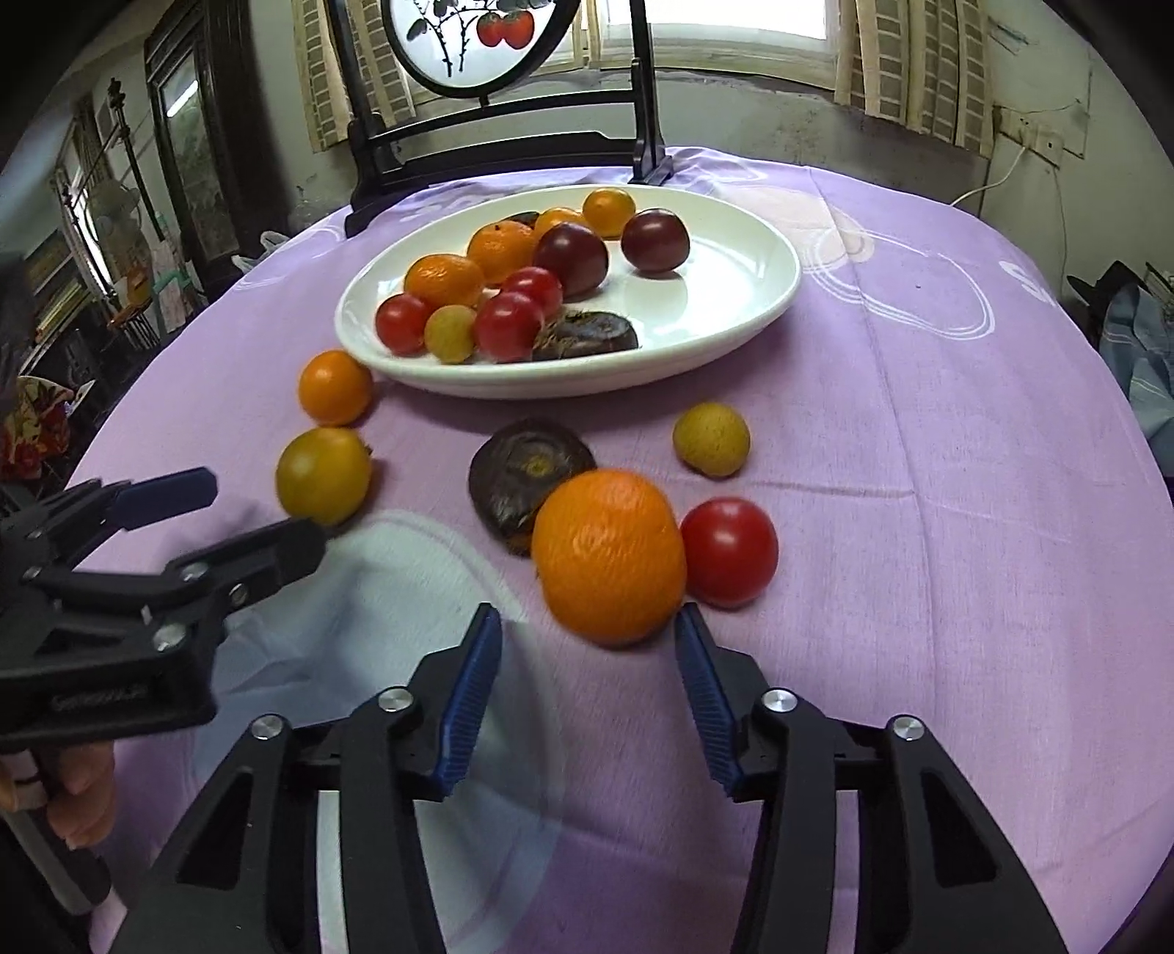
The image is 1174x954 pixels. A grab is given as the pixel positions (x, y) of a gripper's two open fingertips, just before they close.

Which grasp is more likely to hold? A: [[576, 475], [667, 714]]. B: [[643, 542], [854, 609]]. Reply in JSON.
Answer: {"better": "A", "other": "finger_hits_object"}

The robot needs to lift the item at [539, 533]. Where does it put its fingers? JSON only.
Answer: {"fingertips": [[510, 594], [715, 567]]}

